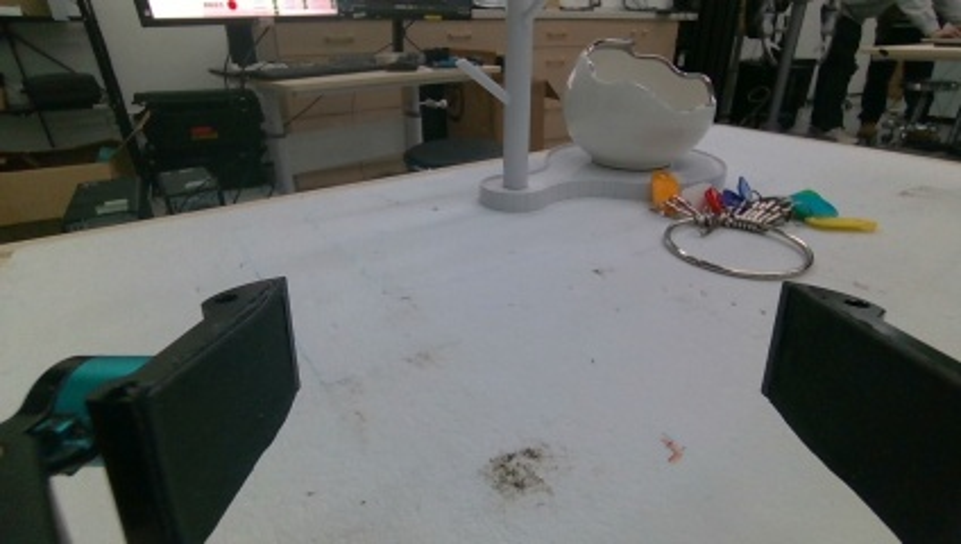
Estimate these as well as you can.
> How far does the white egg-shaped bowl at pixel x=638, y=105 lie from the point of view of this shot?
Roughly 15.5 inches
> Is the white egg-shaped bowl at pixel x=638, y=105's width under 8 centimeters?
No
